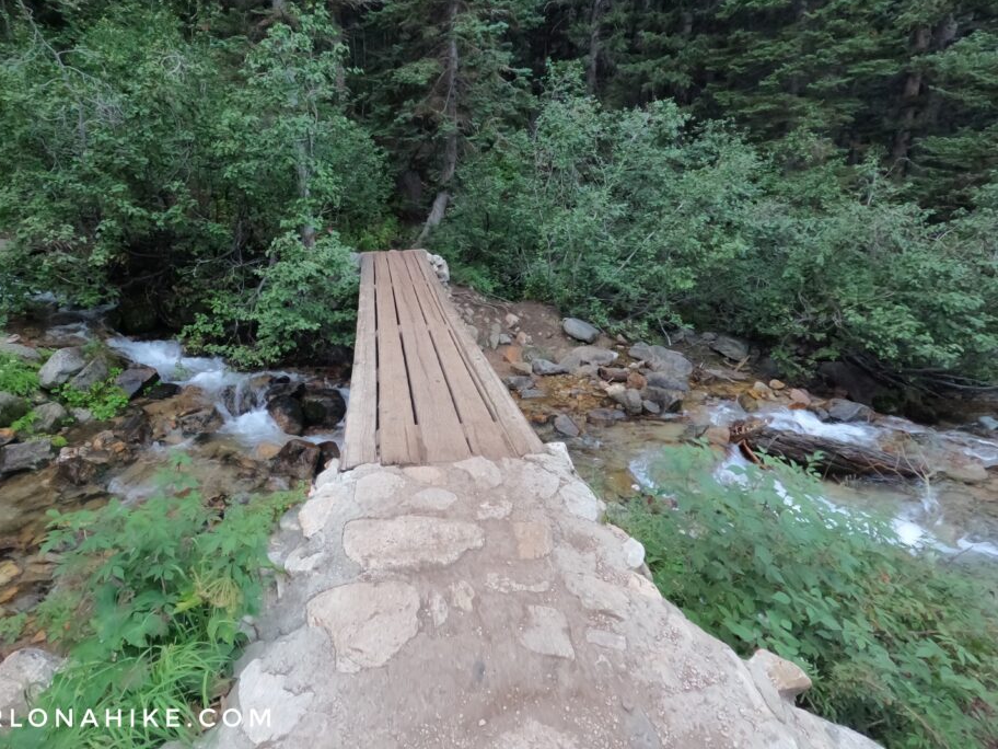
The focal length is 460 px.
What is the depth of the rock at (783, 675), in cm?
182.6
